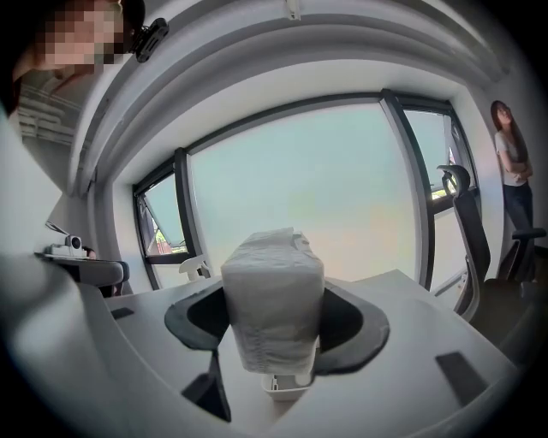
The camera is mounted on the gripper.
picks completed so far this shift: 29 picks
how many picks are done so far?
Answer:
29 picks
I want the one farther from the camera, the packet near <274, 295> or point <259, 222>.
Answer:
Looks like point <259, 222>.
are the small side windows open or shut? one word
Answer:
open
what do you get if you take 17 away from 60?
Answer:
Taking 17 away from 60 leaves 43.
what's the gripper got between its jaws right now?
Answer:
a white packet
Estimate the camera's range to point <232, 233>.
Answer:
Maybe 36.4 inches.
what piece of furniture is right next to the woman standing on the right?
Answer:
a dark office chair
